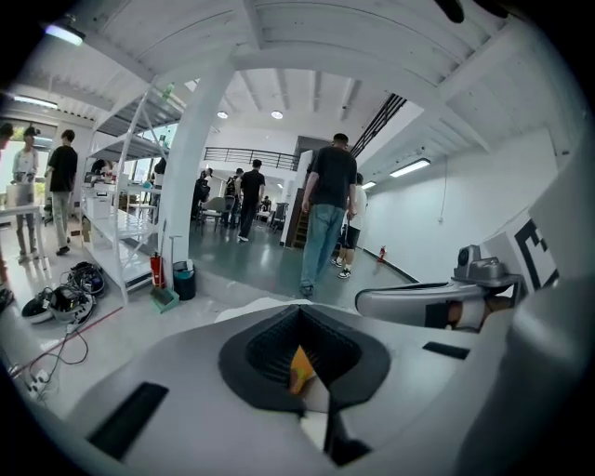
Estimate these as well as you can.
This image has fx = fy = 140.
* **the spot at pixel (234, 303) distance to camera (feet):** 4.3
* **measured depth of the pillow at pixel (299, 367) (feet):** 1.5
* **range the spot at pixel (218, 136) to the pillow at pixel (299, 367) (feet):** 32.5
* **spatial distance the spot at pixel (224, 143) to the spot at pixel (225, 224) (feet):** 20.0
